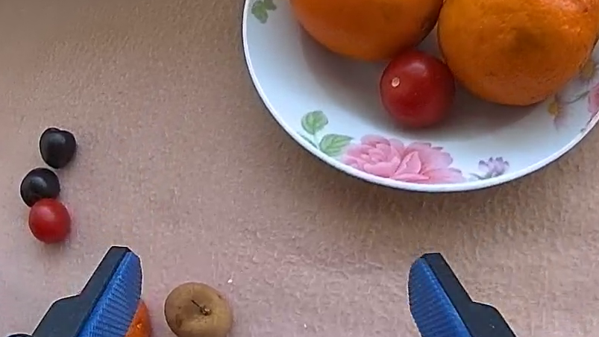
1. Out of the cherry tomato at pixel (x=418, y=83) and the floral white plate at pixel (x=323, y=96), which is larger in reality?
The floral white plate
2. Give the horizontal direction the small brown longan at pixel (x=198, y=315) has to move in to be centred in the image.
Right
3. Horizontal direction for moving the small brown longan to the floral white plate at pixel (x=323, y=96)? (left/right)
Right
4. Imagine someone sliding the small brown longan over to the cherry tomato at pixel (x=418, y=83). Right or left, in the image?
Right
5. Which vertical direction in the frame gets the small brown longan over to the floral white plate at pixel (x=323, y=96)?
Up
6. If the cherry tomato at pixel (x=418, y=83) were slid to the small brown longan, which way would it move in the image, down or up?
Down
